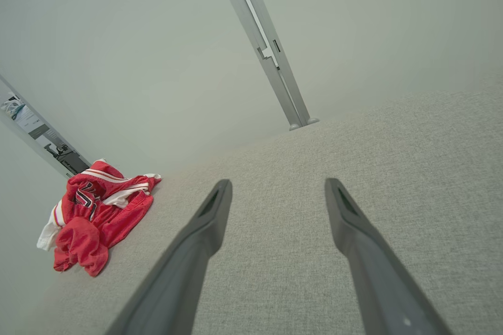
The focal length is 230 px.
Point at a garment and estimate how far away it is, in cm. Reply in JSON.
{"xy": [96, 215], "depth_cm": 44.8}
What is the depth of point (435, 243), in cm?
17.8
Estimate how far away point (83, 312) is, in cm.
32.6
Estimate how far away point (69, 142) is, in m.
1.063
